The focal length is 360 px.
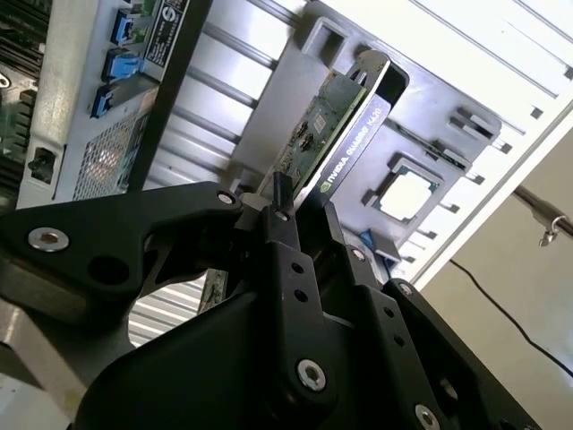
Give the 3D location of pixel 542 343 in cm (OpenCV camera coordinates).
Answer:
(126.8, 63.8, 173.1)

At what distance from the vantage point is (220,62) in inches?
12.33

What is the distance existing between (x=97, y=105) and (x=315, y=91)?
0.641ft

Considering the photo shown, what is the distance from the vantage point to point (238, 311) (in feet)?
0.26

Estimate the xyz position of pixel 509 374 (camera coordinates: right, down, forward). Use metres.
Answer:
(1.181, 0.845, 1.845)

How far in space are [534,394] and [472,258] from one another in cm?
112.2

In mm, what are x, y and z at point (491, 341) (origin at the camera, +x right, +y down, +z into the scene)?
(1008, 622, 1712)

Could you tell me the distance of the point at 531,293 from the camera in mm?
1568

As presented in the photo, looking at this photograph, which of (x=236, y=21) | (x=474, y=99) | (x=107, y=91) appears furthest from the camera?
(x=474, y=99)

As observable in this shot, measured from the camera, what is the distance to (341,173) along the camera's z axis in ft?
0.45

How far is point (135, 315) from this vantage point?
18.28 inches

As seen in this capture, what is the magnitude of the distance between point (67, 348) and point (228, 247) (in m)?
0.06

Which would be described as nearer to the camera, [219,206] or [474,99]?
[219,206]

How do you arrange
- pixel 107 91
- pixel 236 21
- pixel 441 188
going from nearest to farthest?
pixel 107 91, pixel 236 21, pixel 441 188

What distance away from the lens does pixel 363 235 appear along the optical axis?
1.276ft

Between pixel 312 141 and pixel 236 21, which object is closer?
pixel 312 141

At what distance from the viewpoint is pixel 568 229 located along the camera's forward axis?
19.14 inches

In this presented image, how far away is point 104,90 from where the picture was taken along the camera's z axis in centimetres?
18.7

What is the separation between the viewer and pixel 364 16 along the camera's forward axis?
0.30 m

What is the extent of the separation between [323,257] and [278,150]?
24.0 centimetres

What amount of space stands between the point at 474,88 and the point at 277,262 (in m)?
0.32

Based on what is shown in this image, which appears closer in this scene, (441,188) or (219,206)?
(219,206)

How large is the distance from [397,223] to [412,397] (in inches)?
13.37
